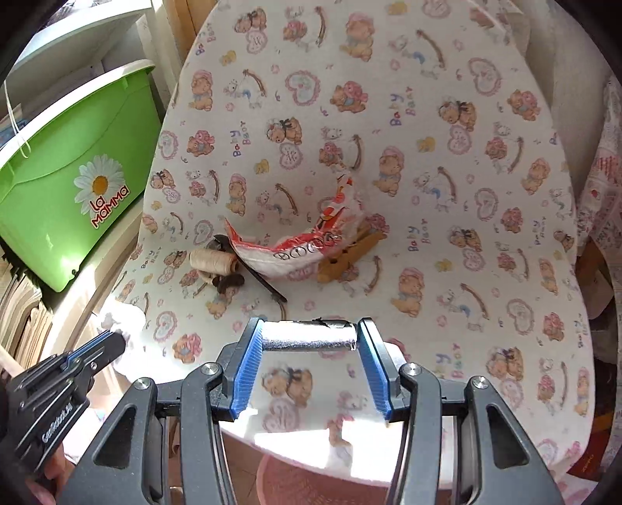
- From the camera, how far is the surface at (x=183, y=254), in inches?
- ~10.8 inches.
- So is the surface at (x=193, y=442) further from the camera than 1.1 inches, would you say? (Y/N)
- Y.
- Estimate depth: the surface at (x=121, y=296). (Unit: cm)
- ~24.5 centimeters.
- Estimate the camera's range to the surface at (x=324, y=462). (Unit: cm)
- ~11.4 centimeters.
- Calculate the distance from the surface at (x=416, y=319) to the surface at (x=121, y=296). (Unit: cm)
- ~34.5 centimeters.
